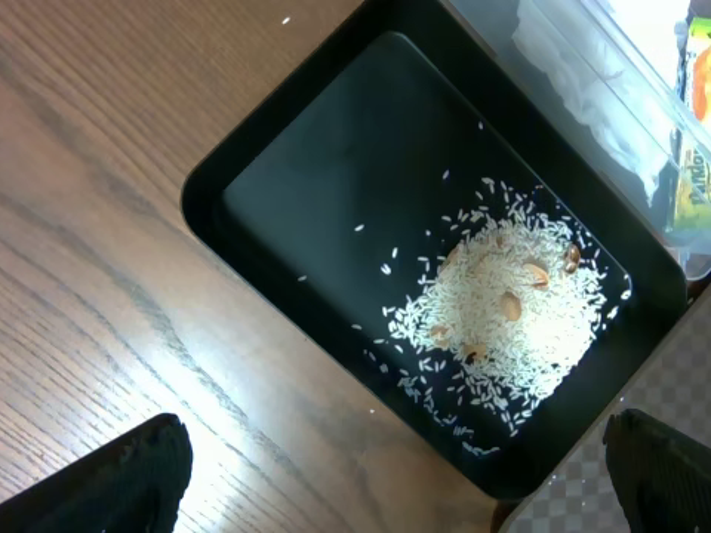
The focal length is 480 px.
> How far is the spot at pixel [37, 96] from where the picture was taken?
286mm
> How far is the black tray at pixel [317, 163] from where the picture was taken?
303mm
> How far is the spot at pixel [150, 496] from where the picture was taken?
86mm
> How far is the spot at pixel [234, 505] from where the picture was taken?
305mm
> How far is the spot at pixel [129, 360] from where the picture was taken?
295mm
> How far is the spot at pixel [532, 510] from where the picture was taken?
320mm
